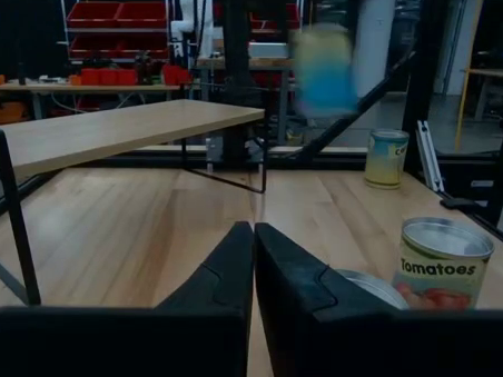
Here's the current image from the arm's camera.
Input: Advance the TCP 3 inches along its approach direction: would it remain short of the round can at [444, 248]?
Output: yes
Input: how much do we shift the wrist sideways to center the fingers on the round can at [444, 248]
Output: right by 169 millimetres
